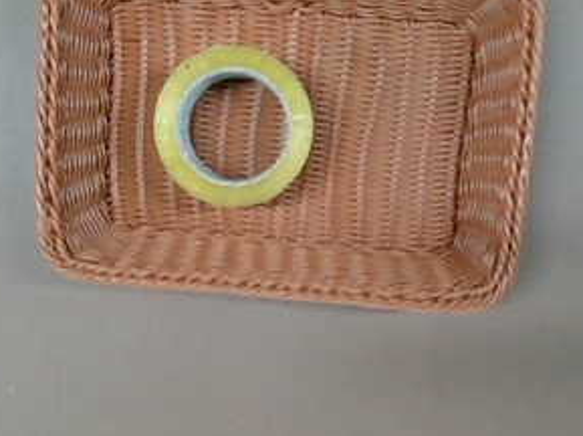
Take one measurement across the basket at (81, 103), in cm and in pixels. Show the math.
Real span ≈ 34.9 cm
Edges: (39, 97), (534, 139)
Apparent span = √((534 − 39)² + (139 − 97)²) = 497 px
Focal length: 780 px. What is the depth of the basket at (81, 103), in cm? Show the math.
Depth = focal length × real span / apparent span = 780 × 34.9 / 497 = 54.8 cm
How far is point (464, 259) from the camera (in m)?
0.601
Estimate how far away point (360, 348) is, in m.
0.636
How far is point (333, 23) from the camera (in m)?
0.593
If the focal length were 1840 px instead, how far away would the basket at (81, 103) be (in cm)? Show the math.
Depth = focal length × real span / apparent span = 1840 × 34.9 / 497 = 129.2 cm
